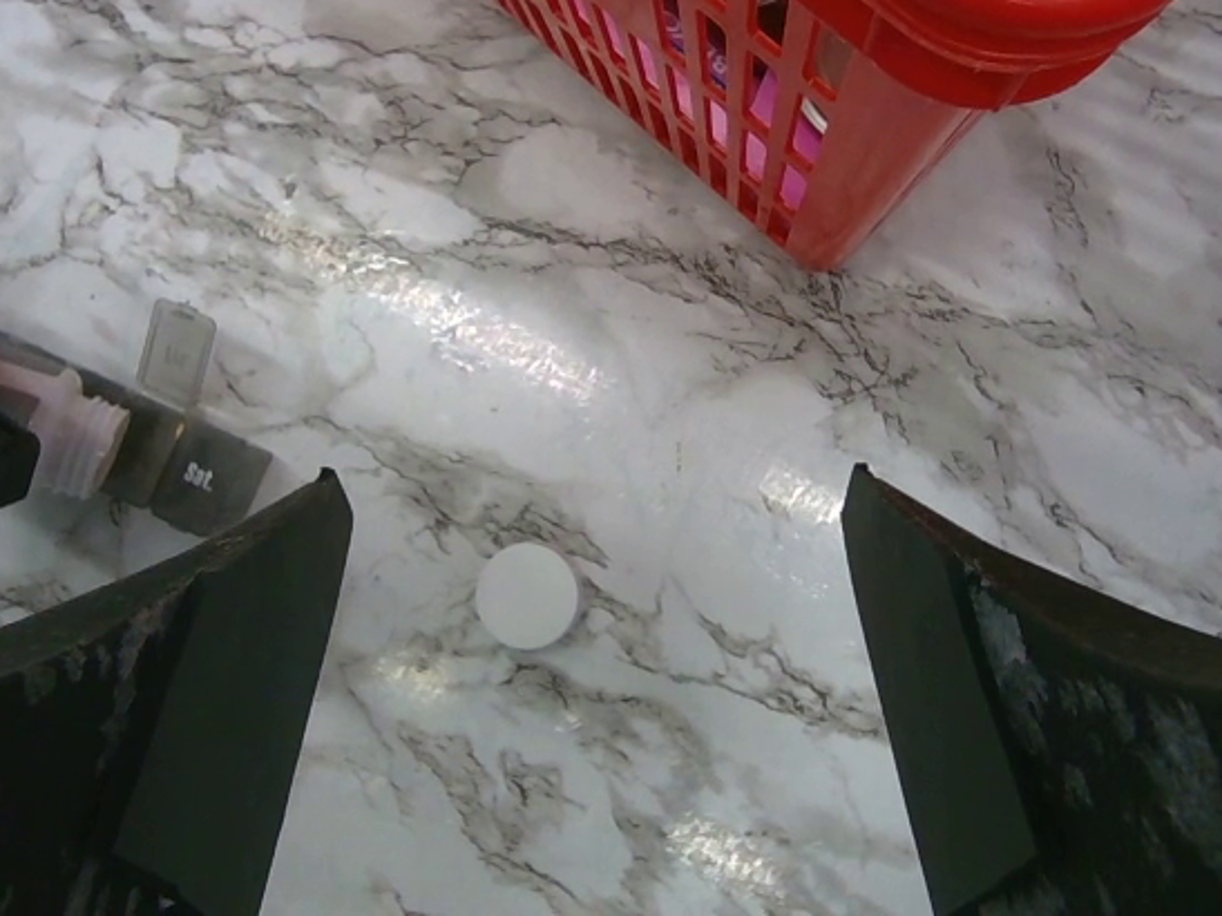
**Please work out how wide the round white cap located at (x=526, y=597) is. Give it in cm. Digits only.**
3.9

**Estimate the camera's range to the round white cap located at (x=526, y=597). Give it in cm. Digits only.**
32.4

